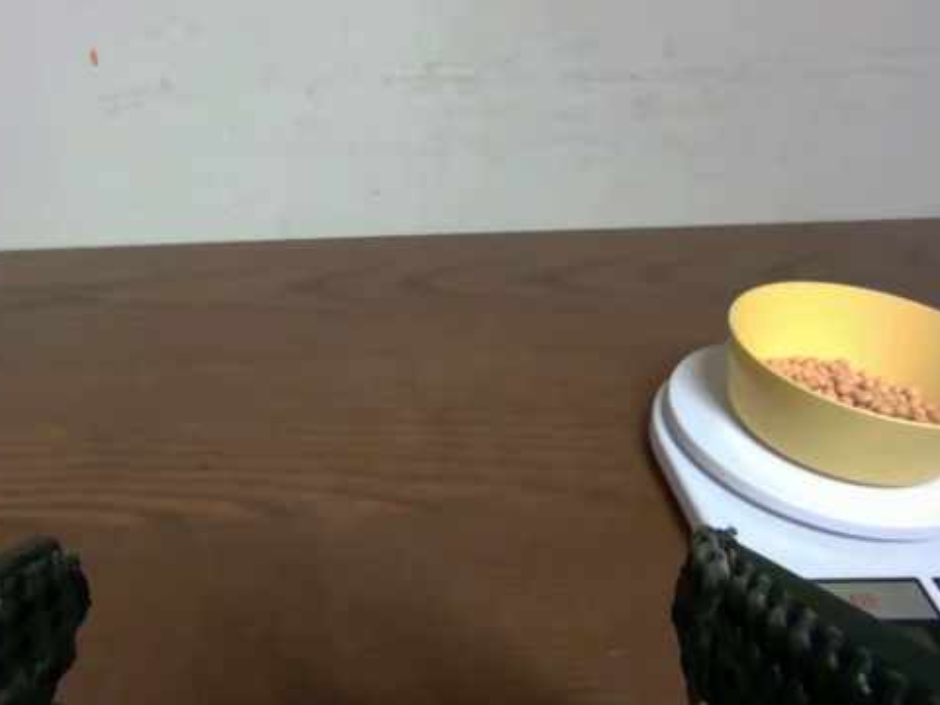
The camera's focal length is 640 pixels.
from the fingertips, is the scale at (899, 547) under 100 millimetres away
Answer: No
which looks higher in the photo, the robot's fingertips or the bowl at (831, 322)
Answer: The bowl at (831, 322)
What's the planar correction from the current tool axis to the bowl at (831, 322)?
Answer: 238 millimetres right and 61 millimetres down
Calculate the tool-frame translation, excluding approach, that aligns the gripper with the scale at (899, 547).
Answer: 217 millimetres right and 117 millimetres down
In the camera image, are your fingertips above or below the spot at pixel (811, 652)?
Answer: Above
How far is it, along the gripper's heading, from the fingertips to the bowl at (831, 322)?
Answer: Approx. 239 millimetres
